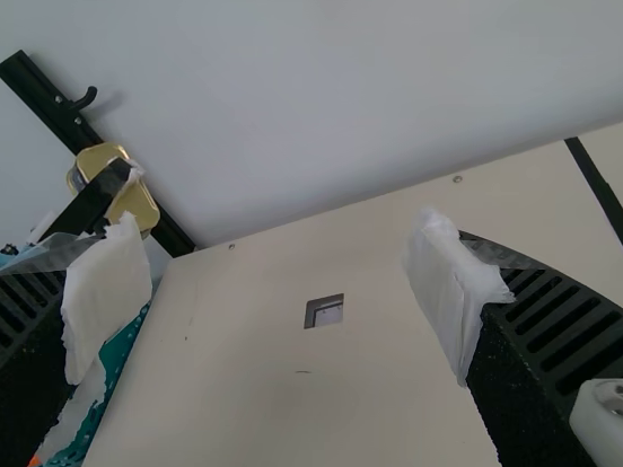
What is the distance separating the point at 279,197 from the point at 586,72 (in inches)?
21.30

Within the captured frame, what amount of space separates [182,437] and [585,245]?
1.939 feet

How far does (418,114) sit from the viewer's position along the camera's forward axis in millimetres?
726

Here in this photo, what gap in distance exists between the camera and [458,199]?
27.07 inches

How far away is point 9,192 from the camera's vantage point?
923mm

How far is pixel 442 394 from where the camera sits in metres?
0.494

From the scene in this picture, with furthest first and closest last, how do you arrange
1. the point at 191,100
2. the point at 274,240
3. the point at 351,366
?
the point at 274,240
the point at 191,100
the point at 351,366

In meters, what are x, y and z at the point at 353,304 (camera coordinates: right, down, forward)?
(0.061, 0.102, 0.643)

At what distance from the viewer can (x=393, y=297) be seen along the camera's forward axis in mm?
619

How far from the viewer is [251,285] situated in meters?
0.776

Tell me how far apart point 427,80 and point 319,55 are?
16.9 cm

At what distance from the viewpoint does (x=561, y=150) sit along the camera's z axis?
659 mm

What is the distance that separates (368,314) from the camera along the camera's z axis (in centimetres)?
61.8

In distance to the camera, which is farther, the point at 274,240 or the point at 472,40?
the point at 274,240

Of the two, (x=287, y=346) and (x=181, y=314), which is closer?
(x=287, y=346)

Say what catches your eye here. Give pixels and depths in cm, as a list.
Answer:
- teal basket (119,351): 77.9 cm

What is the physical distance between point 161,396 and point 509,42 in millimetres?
745

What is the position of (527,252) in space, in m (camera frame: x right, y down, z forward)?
(0.277, 0.024, 0.570)
